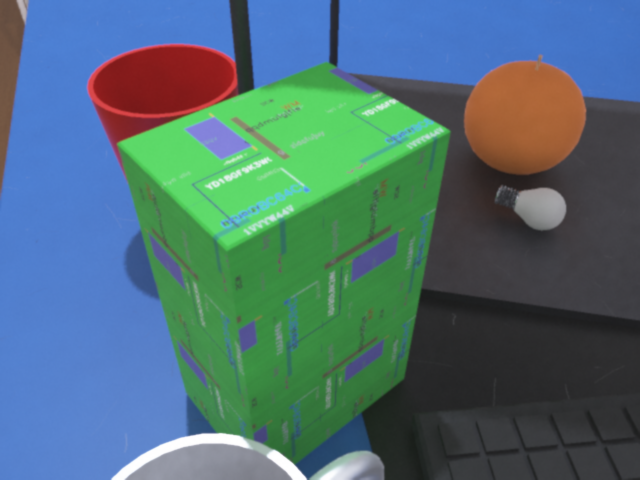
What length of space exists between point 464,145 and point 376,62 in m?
0.17

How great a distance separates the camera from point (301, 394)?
0.25 metres

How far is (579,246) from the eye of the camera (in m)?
0.39

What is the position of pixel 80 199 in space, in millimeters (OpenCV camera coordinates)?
(-177, -30, 432)

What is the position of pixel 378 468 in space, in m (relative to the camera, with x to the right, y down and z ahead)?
(0.022, 0.086, 0.220)

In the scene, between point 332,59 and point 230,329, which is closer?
point 230,329

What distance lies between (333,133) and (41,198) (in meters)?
0.31

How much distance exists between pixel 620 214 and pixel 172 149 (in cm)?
33.7

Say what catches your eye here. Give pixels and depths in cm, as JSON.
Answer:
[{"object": "box", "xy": [289, 250], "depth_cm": 18.6}]

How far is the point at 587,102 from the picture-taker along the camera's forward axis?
522mm

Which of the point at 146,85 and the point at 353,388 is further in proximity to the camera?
the point at 146,85

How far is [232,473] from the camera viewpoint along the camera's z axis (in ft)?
0.71

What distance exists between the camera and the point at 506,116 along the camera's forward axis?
397 mm

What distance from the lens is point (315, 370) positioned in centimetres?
24.4

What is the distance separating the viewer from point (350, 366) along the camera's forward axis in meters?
0.27

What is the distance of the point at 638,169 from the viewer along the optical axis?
1.479ft

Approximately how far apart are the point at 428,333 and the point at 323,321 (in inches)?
5.35

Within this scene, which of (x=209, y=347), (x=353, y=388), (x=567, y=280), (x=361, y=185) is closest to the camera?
(x=361, y=185)
